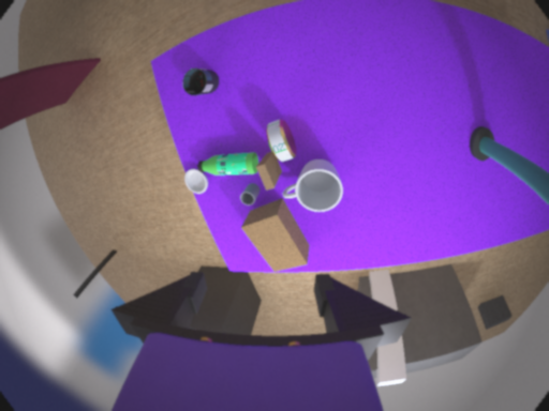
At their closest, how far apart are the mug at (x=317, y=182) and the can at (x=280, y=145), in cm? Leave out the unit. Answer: 3.3
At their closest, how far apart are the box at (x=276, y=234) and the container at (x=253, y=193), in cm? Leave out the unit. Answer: 3.4
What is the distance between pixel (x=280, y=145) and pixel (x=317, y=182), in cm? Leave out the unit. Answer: 15.7
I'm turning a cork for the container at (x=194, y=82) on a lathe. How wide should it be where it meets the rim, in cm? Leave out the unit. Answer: 5.9
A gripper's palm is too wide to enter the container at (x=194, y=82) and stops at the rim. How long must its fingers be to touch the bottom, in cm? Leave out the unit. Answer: 5.6
